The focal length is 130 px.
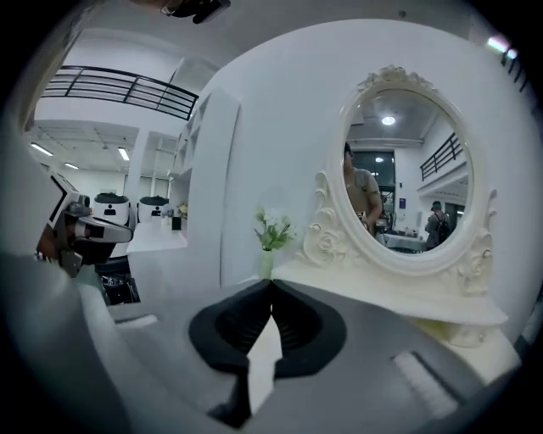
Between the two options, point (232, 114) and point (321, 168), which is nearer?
point (321, 168)

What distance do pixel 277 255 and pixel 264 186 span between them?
1.186ft

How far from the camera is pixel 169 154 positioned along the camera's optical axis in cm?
301.1

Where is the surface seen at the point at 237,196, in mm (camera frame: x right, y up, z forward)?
(-223, 144, 808)

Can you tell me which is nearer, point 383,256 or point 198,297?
point 383,256

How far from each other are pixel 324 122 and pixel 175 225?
4.665 feet

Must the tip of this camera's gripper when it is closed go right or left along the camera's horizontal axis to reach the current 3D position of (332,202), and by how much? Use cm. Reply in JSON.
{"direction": "right", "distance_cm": 20.1}

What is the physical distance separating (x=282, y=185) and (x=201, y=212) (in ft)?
1.834

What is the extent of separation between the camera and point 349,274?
0.348 meters

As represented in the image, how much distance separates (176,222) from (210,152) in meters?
0.788

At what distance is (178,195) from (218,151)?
792 millimetres

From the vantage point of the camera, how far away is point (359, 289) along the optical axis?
0.922 feet

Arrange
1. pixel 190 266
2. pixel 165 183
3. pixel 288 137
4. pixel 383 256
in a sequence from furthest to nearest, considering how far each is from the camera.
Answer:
pixel 165 183 > pixel 190 266 > pixel 288 137 > pixel 383 256

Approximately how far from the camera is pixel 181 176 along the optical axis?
1.015 m

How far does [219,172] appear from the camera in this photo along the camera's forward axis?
842 mm

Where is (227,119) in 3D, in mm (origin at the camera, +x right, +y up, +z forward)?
(-336, 757, 815)

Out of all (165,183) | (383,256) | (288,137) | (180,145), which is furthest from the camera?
(165,183)

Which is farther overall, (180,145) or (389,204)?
(180,145)

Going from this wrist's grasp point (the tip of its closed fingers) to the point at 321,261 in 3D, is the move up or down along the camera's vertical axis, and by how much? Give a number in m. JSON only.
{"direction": "down", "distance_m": 0.093}

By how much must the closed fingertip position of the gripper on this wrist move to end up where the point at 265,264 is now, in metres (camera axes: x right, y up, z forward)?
(-0.017, -0.116, 0.343)

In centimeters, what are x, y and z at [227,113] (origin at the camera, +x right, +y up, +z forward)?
(-33.9, 81.7, 80.2)

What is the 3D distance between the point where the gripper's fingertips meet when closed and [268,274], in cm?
37.8

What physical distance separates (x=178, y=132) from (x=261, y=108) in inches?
108.19

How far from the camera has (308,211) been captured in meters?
0.505

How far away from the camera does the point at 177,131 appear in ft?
7.062

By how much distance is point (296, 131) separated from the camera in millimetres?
542

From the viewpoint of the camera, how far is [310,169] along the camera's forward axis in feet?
1.648
